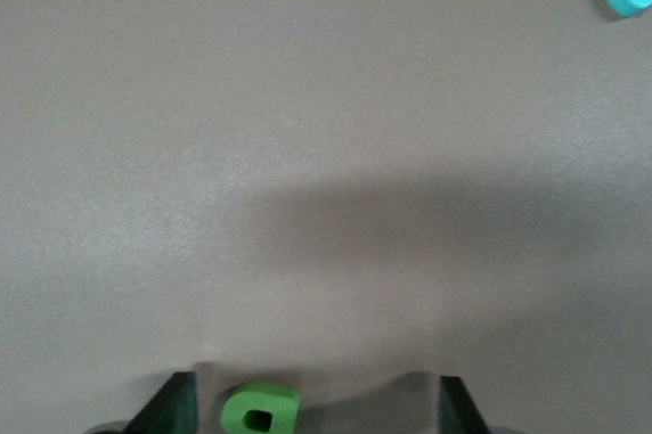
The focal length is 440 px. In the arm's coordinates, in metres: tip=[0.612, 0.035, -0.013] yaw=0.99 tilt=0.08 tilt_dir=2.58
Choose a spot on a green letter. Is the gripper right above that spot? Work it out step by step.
Green letter: at (259, 412)
Spot straight below the gripper: (317, 399)
Error right in the image ≈ -0.020 m
Error up in the image ≈ -0.001 m
Image right, in the arm's axes = (cos(yaw), sin(yaw)) = (cos(0.99), sin(0.99)) = (0.549, 0.836)
Image up, in the arm's axes = (-sin(yaw), cos(yaw)) = (-0.836, 0.549)
Move = error right × image right + error up × image up = -0.020 × (0.549, 0.836) + (-0.001) × (-0.836, 0.549) = (-0.010, -0.017) m
Goal = tip + move = (0.612, 0.035) + (-0.010, -0.017) = (0.602, 0.018) m
Distance to move = √((-0.010)² + (-0.017)²) = 0.01972 m
Lined up (within 0.02 m)? 0.01972 < 0.02, so yes
